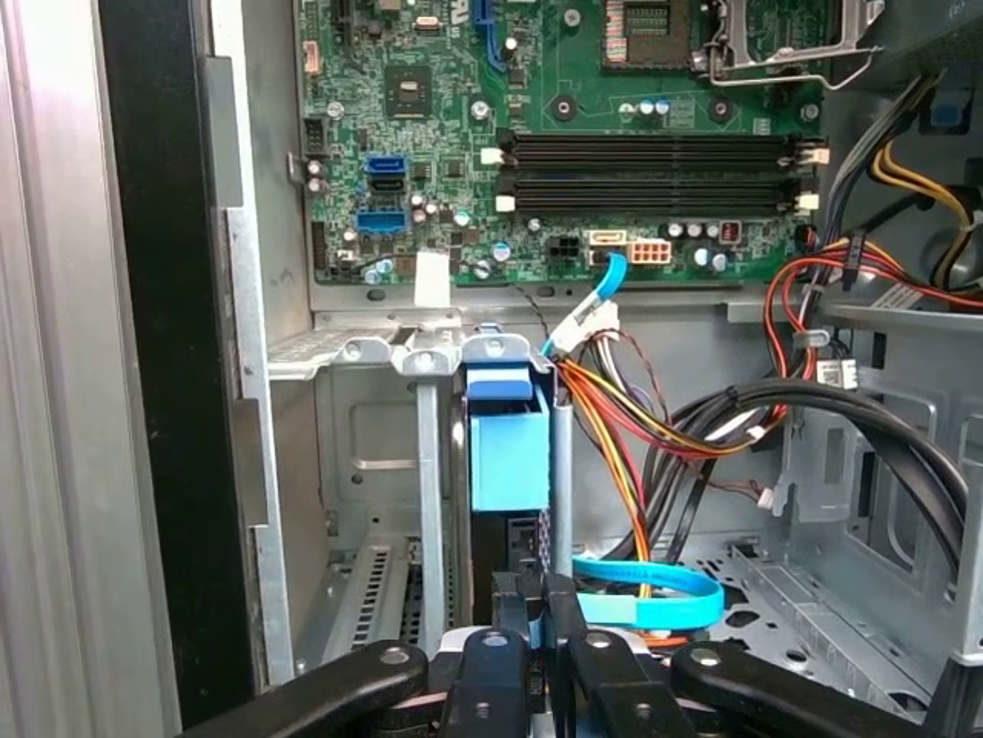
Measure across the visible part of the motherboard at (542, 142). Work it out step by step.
True span ~ 23.9 cm
Edges: (303, 142), (820, 142)
Span in pixels = 820 - 303 = 517 px
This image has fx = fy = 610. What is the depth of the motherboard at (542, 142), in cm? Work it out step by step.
Distance = focal length * true span / span in pixels = 610 * 23.9 / 517 = 28.2 cm
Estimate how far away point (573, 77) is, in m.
0.282
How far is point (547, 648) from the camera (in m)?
0.131
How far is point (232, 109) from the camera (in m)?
0.134
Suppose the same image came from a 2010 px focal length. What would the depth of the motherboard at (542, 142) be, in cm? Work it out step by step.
Distance = focal length * true span / span in pixels = 2010 * 23.9 / 517 = 92.9 cm
